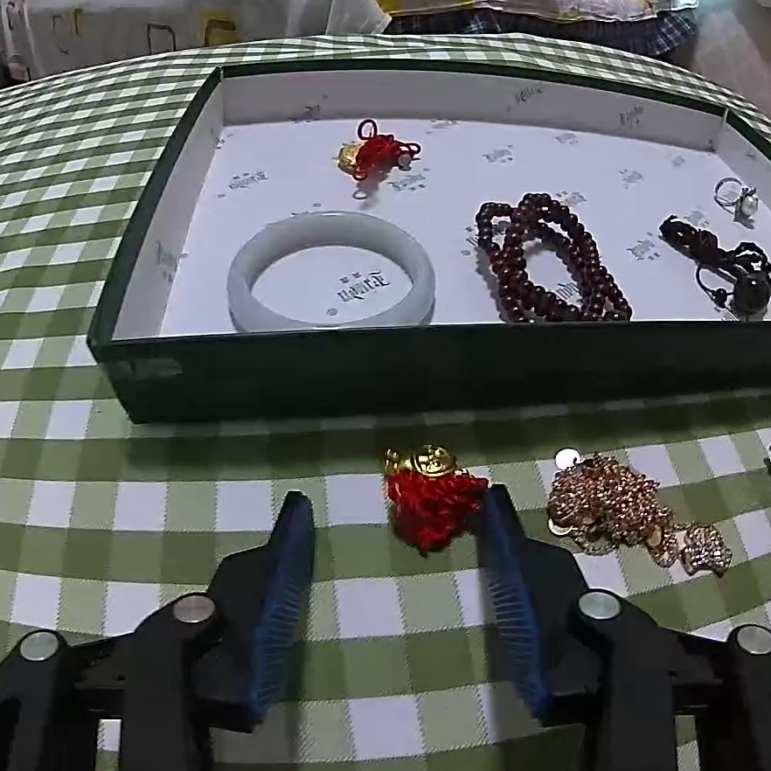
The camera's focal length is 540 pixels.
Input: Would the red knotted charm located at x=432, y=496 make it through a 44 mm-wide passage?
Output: yes
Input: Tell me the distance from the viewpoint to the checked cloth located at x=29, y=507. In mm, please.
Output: 120 mm
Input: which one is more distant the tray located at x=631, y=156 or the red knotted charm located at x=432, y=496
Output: the tray
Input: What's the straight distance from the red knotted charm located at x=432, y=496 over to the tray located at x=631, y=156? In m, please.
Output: 0.251 m
